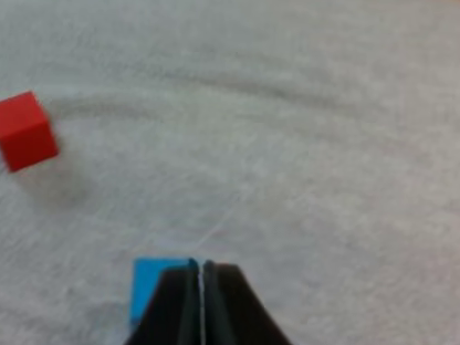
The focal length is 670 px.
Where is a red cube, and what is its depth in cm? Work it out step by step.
Pixel: (19, 123)
Edges: (10, 97), (34, 164)
Size in the image = √((34 − 10)² + (164 − 97)²) = 71 px
Real size ≈ 5.4 cm
Depth = focal length × real size / size in the image = 670 × 5.4 / 71 = 51.0 cm
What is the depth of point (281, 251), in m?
0.440
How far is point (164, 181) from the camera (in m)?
0.489
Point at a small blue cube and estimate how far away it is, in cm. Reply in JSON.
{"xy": [147, 268], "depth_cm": 40.2}
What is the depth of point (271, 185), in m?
0.481
